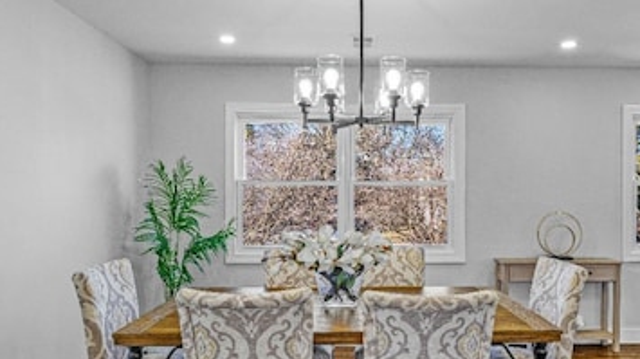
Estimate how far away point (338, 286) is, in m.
3.037
